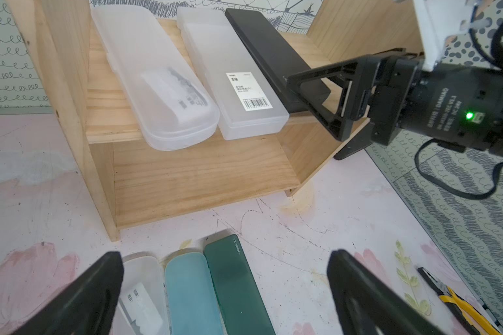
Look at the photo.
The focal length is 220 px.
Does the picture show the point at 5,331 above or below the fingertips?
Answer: The point at 5,331 appears below the fingertips in the picture.
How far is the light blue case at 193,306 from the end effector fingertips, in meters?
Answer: I estimate 0.330 m.
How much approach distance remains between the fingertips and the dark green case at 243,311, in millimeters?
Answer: 137 mm forward.
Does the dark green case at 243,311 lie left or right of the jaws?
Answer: Hmm, right.
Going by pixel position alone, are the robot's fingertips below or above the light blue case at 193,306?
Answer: The robot's fingertips appear above the light blue case at 193,306 in the image.
